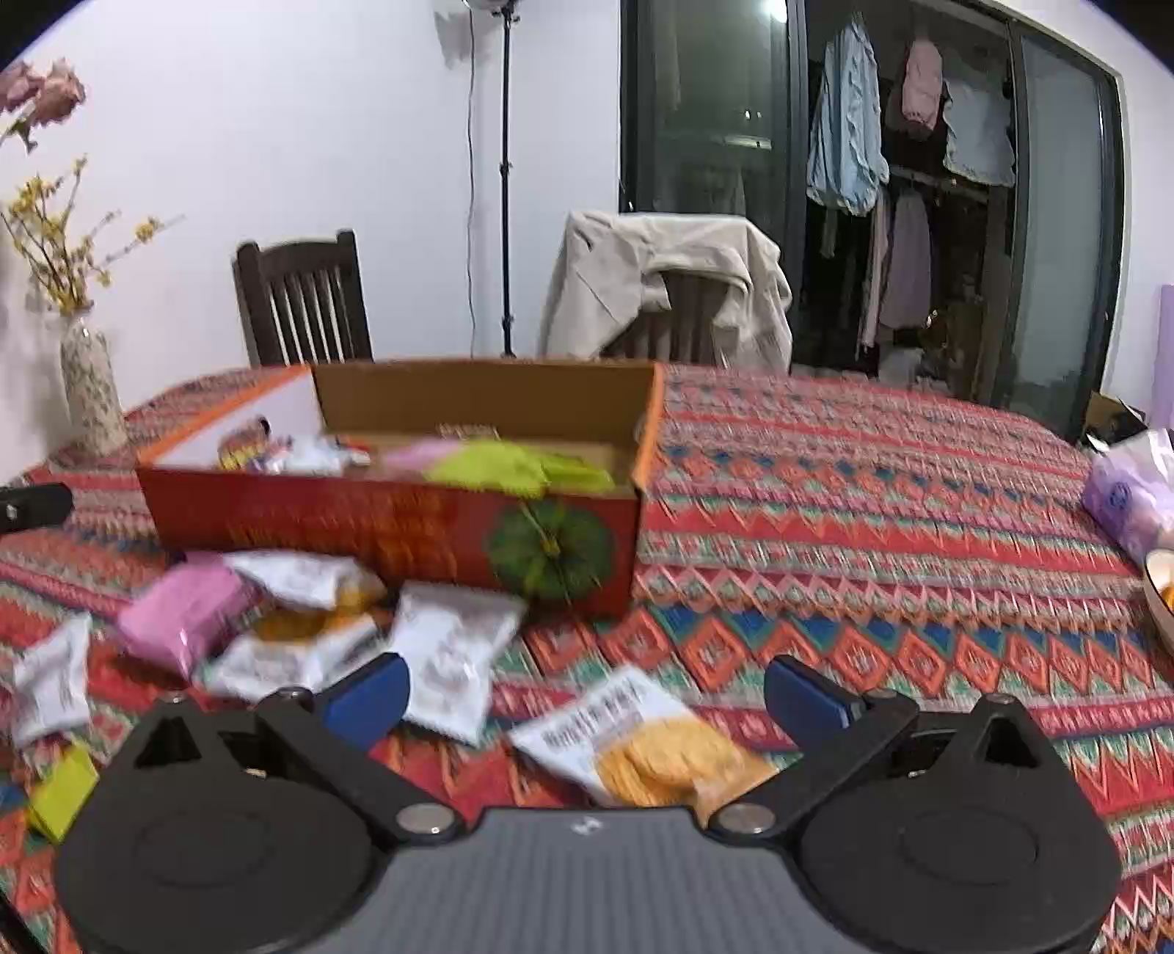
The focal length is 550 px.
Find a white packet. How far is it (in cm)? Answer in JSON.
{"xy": [448, 646], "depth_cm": 21.7}
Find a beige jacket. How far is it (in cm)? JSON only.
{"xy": [654, 283], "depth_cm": 112.7}
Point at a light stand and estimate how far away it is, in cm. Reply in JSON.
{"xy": [505, 170], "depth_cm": 153.3}
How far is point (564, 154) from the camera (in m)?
1.56
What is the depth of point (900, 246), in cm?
248.0
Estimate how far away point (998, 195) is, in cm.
228.1
